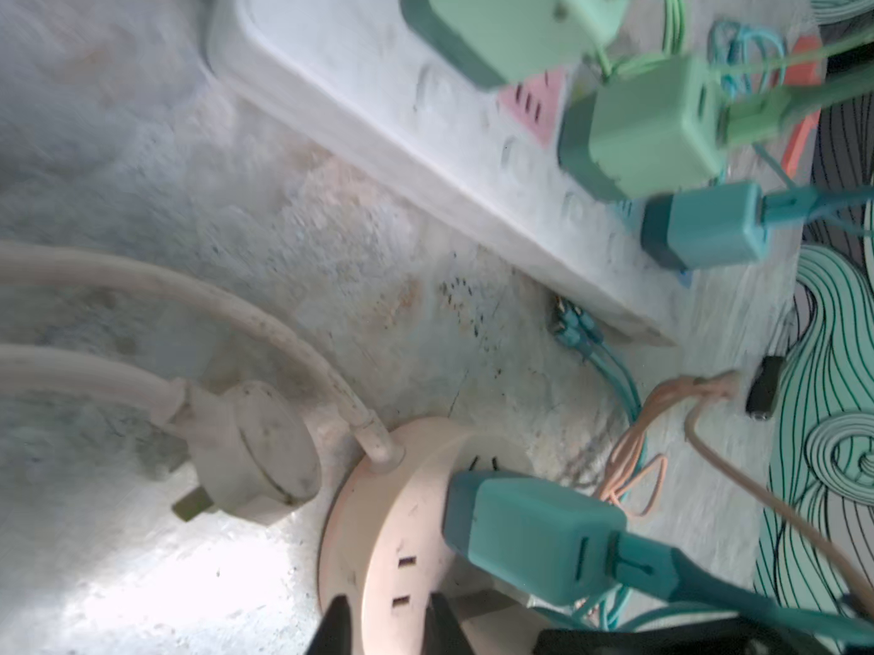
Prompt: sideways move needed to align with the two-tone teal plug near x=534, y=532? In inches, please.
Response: right: 1.7

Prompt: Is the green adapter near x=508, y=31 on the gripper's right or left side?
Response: right

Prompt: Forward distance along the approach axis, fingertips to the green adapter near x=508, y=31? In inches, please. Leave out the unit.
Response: 3.0

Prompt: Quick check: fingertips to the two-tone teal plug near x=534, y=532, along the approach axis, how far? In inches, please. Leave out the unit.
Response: 1.2

